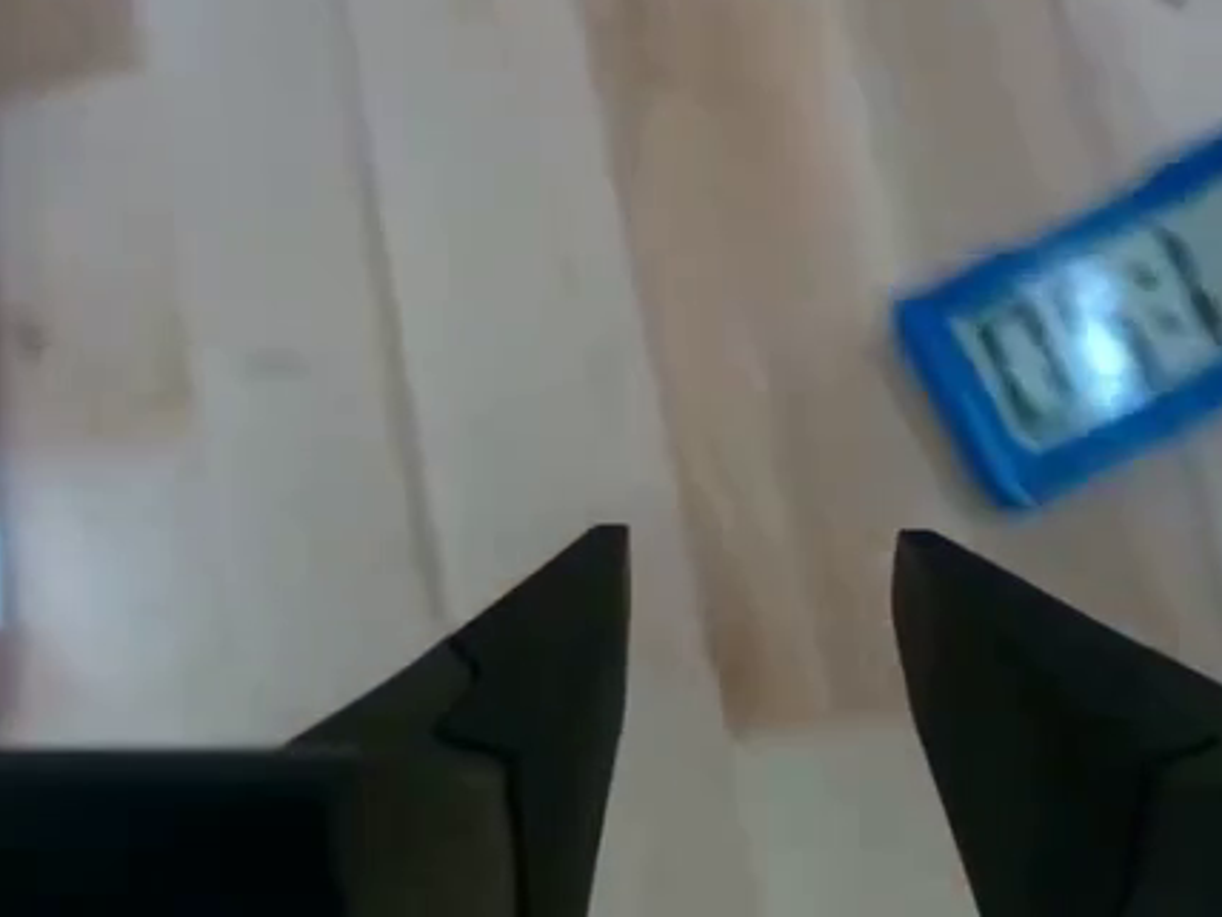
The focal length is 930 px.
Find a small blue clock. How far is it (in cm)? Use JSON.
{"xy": [1106, 332], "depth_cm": 12.8}
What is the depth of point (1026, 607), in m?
0.083
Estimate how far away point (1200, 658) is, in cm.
13.3
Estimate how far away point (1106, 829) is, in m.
0.063
